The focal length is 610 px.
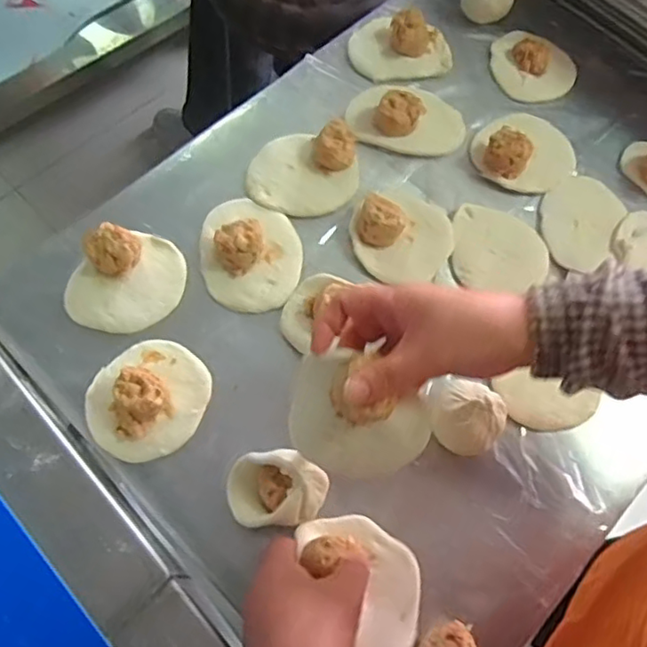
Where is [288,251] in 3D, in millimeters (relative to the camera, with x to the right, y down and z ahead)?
(-31, -63, 532)

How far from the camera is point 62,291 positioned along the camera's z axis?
0.511 metres

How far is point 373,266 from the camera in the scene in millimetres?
533

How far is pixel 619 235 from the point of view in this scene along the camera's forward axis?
1.787ft

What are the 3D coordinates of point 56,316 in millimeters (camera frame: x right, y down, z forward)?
(-219, -5, 503)

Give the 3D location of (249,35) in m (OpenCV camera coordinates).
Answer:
(-0.106, -0.409, 0.871)

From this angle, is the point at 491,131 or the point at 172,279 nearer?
the point at 172,279

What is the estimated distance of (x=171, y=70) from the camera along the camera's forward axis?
150.6cm

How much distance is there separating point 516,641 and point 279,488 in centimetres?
19.8

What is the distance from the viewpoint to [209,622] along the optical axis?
15.65 inches

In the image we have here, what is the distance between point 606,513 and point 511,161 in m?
0.310

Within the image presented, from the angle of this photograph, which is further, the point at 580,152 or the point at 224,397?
the point at 580,152

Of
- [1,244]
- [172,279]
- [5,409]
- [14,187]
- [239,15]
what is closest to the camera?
[5,409]

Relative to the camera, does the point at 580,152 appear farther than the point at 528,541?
Yes

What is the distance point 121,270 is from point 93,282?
26 millimetres

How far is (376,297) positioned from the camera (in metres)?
0.381

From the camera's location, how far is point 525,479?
0.467 metres

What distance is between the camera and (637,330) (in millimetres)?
325

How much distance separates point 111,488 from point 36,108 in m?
1.320

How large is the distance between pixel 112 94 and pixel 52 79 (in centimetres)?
13.6

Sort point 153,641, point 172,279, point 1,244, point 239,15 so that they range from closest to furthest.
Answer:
1. point 153,641
2. point 172,279
3. point 239,15
4. point 1,244

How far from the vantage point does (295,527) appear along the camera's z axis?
430 millimetres

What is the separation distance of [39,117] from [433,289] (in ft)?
4.648
